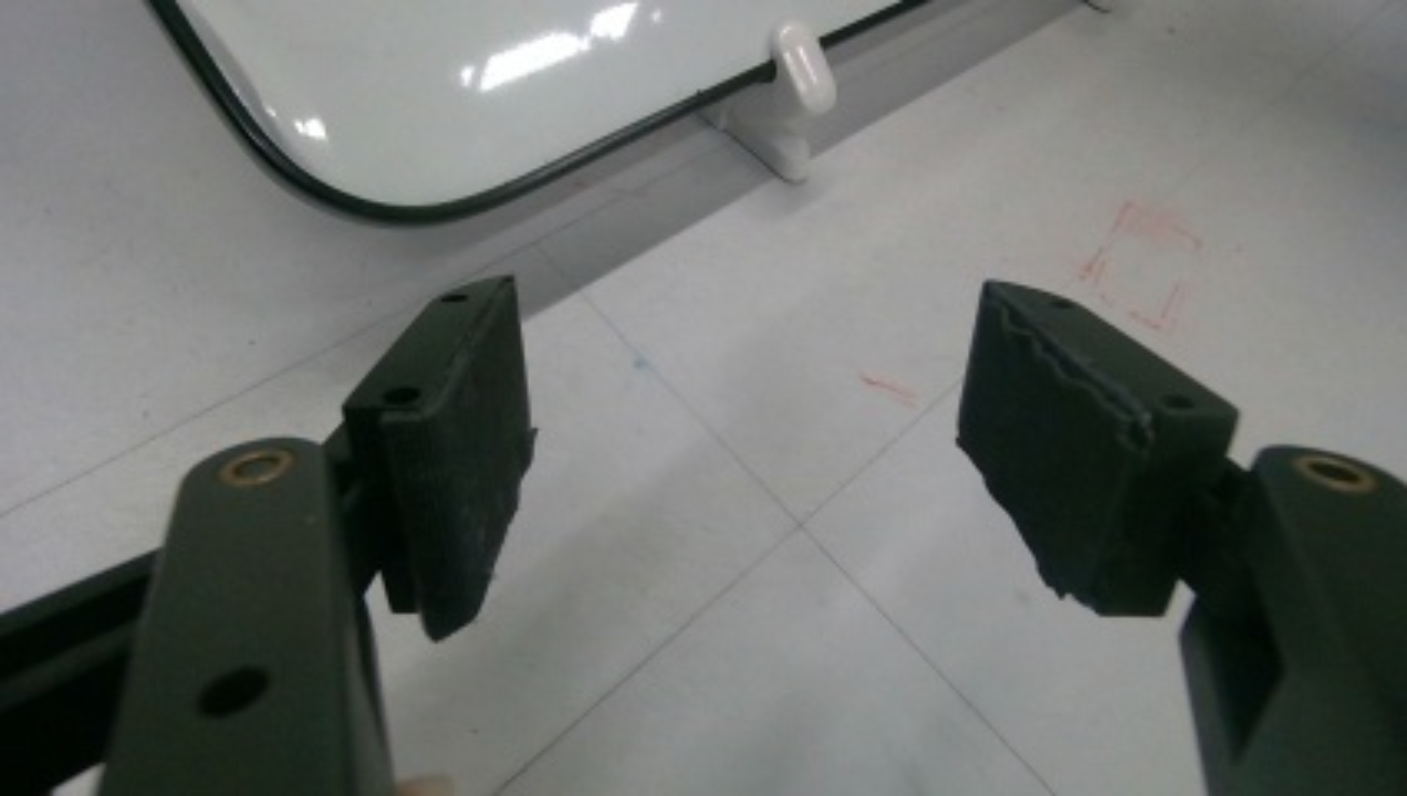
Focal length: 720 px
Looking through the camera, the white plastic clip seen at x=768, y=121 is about 19 cm away.
